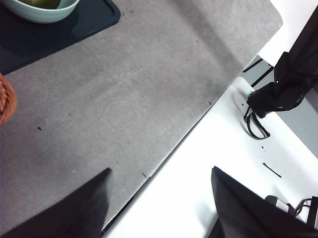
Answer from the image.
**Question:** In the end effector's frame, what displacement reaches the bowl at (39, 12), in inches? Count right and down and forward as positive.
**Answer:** (-6.9, -4.0, +9.7)

